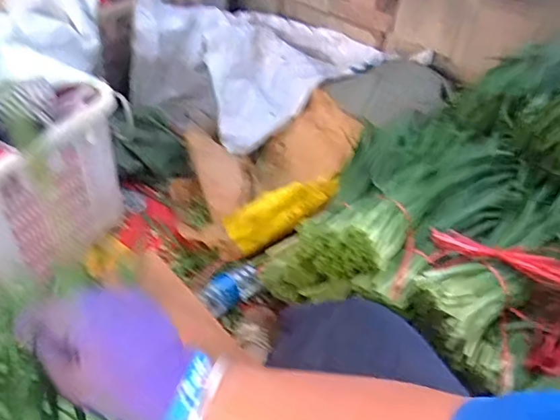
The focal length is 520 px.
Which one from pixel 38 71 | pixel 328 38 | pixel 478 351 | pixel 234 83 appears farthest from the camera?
pixel 328 38

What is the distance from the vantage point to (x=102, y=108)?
104.2 cm

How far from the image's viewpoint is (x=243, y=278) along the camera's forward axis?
1.09 metres

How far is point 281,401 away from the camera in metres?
0.35

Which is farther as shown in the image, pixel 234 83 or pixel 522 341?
pixel 234 83

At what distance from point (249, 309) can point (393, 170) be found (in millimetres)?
405

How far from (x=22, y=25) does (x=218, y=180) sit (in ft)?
2.13

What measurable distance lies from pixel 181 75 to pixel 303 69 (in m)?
0.37

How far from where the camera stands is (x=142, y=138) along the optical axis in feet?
4.61

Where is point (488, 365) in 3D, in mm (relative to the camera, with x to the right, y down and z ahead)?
(273, 203, 678)

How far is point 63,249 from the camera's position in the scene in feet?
3.60

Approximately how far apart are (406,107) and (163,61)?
710mm

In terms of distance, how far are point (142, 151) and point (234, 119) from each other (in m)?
0.28

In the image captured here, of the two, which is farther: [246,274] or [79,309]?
[246,274]

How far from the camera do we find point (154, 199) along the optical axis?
1.34 metres

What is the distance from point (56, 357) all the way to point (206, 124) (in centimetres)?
130.4

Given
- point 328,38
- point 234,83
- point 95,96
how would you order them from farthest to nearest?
point 328,38
point 234,83
point 95,96

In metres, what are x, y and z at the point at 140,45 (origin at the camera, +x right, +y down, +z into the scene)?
(-0.396, -0.466, 1.466)

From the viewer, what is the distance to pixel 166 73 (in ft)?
5.01

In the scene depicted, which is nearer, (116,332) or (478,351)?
(116,332)

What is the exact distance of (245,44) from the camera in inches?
60.34

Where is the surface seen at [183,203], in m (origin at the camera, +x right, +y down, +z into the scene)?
(-0.244, -0.016, 1.306)

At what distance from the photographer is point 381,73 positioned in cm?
134.6
